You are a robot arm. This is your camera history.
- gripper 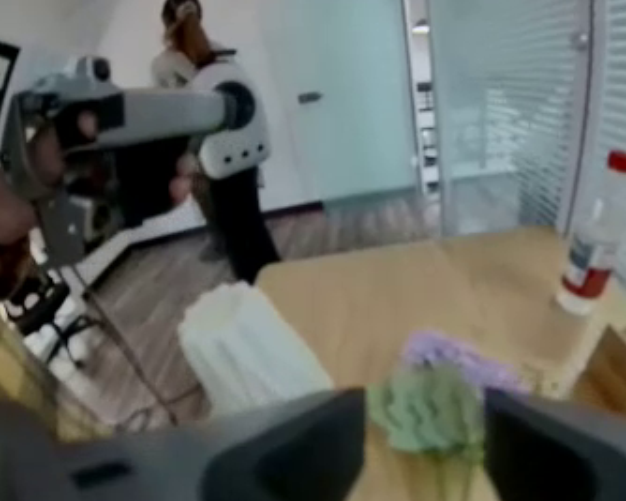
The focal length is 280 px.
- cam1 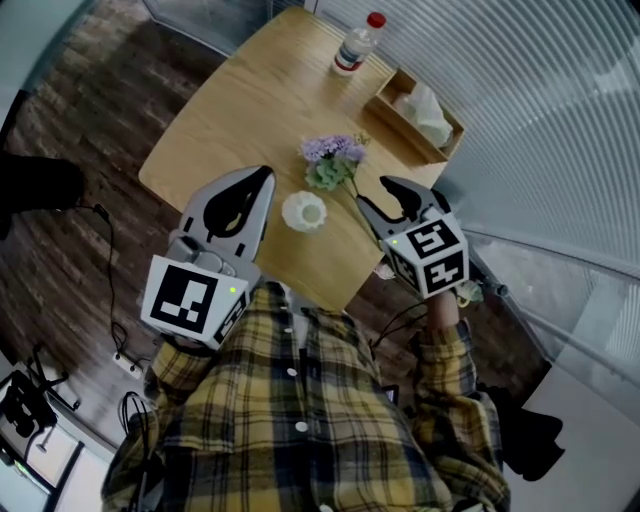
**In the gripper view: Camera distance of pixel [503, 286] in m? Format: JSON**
{"answer_m": 0.360}

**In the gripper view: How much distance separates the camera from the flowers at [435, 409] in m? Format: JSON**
{"answer_m": 0.181}

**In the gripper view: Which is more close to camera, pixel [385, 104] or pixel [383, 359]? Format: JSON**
{"answer": "pixel [383, 359]"}

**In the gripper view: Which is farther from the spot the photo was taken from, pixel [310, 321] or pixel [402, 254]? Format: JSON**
{"answer": "pixel [402, 254]"}

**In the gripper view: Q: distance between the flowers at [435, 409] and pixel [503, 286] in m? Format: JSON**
{"answer_m": 0.277}

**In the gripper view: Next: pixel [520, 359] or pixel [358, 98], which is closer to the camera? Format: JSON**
{"answer": "pixel [520, 359]"}

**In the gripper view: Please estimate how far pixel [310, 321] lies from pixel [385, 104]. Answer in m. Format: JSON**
{"answer_m": 2.178}

